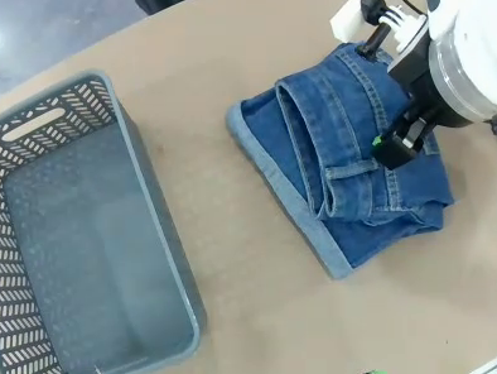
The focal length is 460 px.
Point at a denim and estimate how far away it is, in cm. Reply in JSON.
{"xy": [308, 130], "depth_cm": 48.2}
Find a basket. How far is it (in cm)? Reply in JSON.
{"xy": [78, 268], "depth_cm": 54.8}
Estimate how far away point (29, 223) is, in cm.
55.9
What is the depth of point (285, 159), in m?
0.500
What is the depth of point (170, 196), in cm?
54.7
